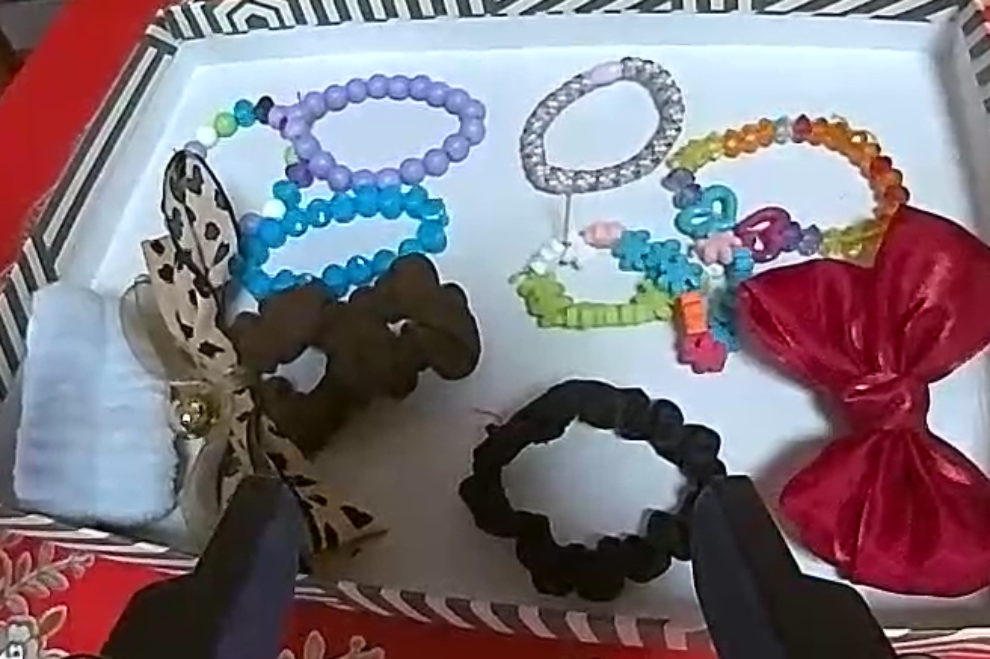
Q: To swap the red bow at (x=886, y=502) and the brown scrunchie at (x=399, y=326), which way should someone at the camera slide the brown scrunchie at (x=399, y=326), left or right?
A: right
Q: In a left-right mirrored copy of the photo, which side of the red bow at (x=886, y=502) is the brown scrunchie at (x=399, y=326) on, left or right?
A: right
Q: Turn the image a quarter turn counterclockwise. Which of the black scrunchie at (x=592, y=572) or the brown scrunchie at (x=399, y=326) would then be further right?
A: the black scrunchie
